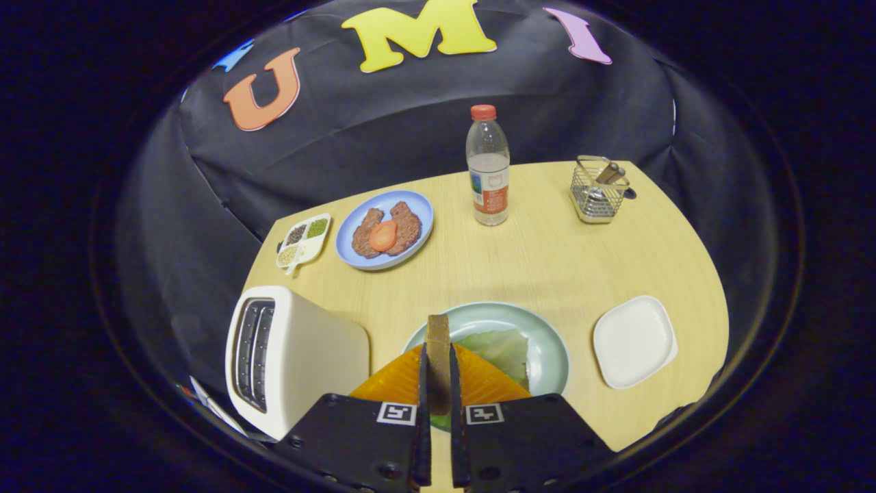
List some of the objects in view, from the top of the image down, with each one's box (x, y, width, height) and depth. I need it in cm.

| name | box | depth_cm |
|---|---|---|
| clear plastic bottle | [465, 105, 45, 121] | 26.7 |
| metal wire basket | [569, 155, 61, 68] | 32.0 |
| blue plate | [335, 190, 99, 80] | 44.6 |
| brown meat patty | [385, 201, 37, 55] | 40.5 |
| brown meat patty | [352, 208, 33, 50] | 40.2 |
| white divided condiment dish | [276, 213, 55, 62] | 42.4 |
| tomato slice | [369, 220, 28, 32] | 38.8 |
| green plate | [402, 302, 167, 94] | 22.1 |
| green lettuce leaf | [430, 330, 99, 101] | 22.7 |

